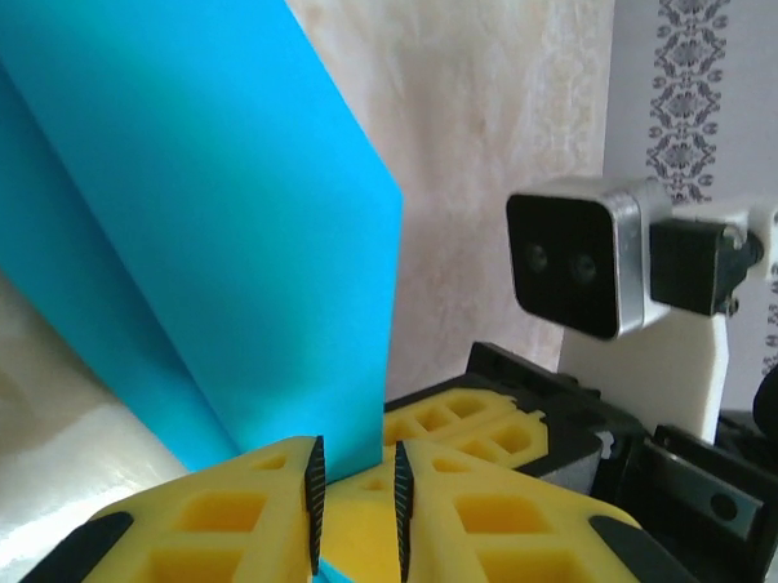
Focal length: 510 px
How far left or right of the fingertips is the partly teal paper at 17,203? It's 57mm to the left.
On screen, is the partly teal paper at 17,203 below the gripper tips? No.
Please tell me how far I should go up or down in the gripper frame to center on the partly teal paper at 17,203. Move 46mm up.
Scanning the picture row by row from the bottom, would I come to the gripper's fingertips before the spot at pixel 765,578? No.
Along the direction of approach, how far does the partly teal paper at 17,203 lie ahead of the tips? It's 11mm.
